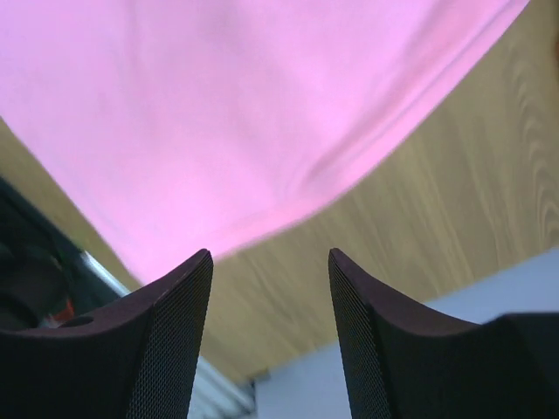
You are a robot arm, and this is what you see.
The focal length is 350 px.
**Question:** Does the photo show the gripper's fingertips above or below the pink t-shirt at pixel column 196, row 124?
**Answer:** below

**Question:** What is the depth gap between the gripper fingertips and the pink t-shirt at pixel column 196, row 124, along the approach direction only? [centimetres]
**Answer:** 14.4 cm

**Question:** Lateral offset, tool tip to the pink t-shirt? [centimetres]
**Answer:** 6.0 cm left

